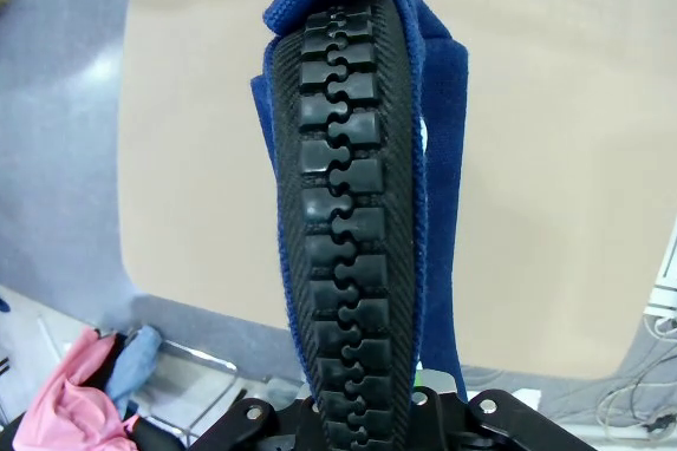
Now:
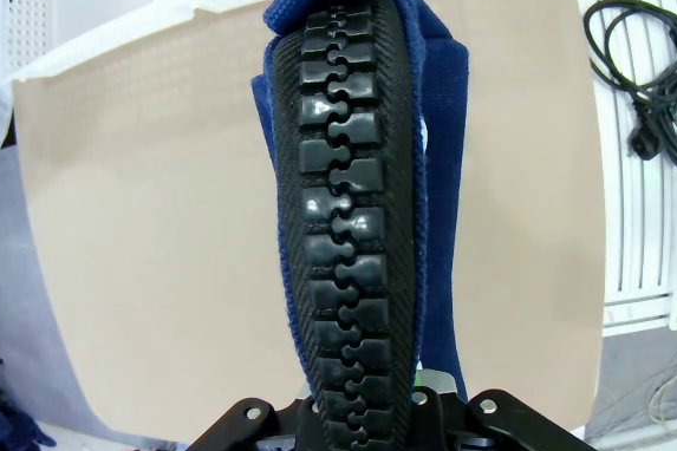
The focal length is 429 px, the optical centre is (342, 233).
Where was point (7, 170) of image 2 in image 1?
[34, 21]
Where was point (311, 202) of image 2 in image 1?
moved
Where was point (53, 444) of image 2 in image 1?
[7, 310]
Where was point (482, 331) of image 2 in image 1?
[566, 263]
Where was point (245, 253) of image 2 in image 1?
hidden
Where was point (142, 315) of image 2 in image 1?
[237, 171]
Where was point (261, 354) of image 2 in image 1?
hidden
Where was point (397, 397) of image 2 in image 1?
on the gripper
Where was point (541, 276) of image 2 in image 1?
[624, 230]
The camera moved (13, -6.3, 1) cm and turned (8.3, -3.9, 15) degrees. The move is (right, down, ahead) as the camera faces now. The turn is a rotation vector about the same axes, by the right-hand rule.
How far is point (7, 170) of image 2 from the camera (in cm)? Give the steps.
Match in image 1: (34, 21)
Lens distortion: too large to triangulate
Depth by eye ≈ 154.9 cm
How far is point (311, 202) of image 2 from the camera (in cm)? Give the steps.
Match in image 1: it moved, so can't triangulate
Depth by eye ≈ 6.6 cm
